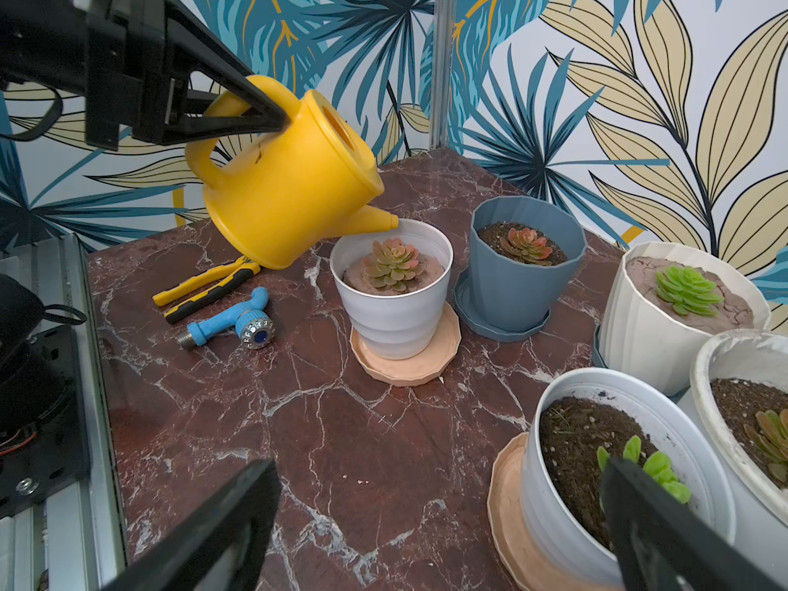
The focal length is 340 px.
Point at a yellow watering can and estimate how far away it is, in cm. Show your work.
Location: (292, 191)
Opposite edges: (203, 197), (360, 137)
Apparent size = sqrt((360 - 203)**2 + (197 - 137)**2) = 168 px
Actual size ~ 13.6 cm
Distance = focal length * actual size / apparent size = 340 * 13.6 / 168 = 27.5 cm
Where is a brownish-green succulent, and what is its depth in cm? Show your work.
Location: (394, 267)
Opposite edges: (372, 257), (418, 274)
Apparent size = sqrt((418 - 372)**2 + (274 - 257)**2) = 49 px
Actual size ~ 5.1 cm
Distance = focal length * actual size / apparent size = 340 * 5.1 / 49 = 35.4 cm
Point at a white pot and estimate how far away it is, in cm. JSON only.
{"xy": [561, 536], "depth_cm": 22.1}
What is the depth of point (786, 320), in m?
0.488
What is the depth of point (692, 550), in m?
0.064
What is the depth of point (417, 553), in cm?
28.6
